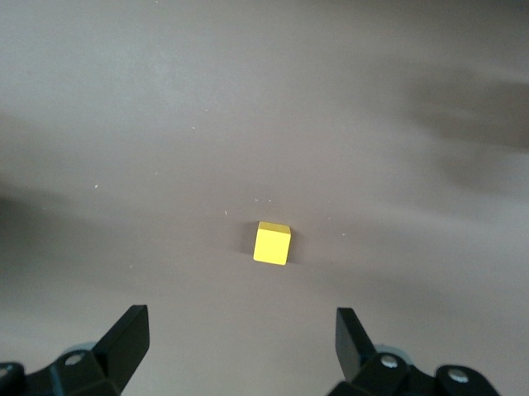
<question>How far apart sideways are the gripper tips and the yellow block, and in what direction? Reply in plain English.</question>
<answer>Just about 0.9 in to the right.</answer>
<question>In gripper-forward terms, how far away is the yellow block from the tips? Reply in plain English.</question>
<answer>Roughly 12.0 in ahead of the tips.</answer>
